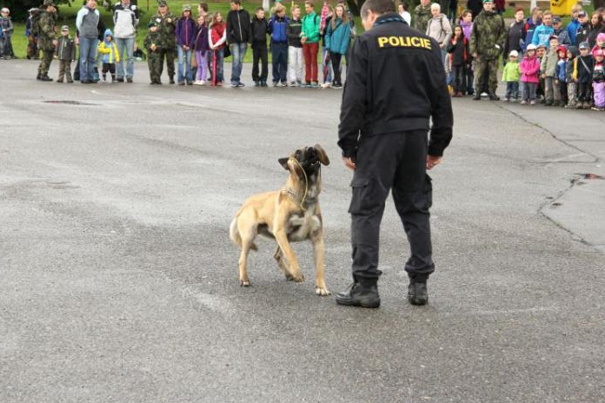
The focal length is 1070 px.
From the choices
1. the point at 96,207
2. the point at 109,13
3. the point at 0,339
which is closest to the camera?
the point at 0,339

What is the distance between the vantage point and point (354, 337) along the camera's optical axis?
598 centimetres

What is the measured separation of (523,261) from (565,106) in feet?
46.9

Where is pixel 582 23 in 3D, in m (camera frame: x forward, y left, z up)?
(22.48, -5.88, 3.75)

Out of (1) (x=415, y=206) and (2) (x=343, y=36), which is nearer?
(1) (x=415, y=206)

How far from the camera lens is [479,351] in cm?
576

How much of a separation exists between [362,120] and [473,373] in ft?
6.01

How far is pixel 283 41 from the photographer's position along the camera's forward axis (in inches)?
1005

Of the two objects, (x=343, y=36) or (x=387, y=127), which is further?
(x=343, y=36)

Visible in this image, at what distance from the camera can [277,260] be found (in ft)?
24.6

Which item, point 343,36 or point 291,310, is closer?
point 291,310

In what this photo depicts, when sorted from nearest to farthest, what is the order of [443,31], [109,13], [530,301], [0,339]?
[0,339], [530,301], [443,31], [109,13]

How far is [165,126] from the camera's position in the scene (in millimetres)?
16642

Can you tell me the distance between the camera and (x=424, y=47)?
650cm

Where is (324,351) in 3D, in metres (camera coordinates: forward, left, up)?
(5.69, -0.12, -0.79)

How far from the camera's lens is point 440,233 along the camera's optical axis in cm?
919

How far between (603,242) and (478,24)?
14.7m

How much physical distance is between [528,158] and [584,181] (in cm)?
191

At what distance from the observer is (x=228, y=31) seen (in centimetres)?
2513

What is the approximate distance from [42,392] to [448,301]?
113 inches

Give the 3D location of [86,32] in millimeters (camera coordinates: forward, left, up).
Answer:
(24373, 4903, 3838)

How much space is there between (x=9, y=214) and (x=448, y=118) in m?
4.60

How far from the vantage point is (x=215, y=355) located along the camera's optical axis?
558 centimetres
